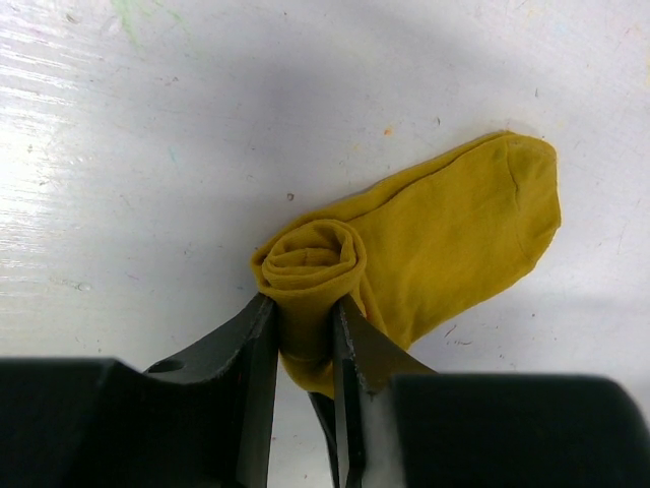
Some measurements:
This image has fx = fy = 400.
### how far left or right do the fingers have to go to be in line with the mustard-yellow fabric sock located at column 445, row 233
58 millimetres right

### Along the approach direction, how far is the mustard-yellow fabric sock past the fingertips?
34 millimetres

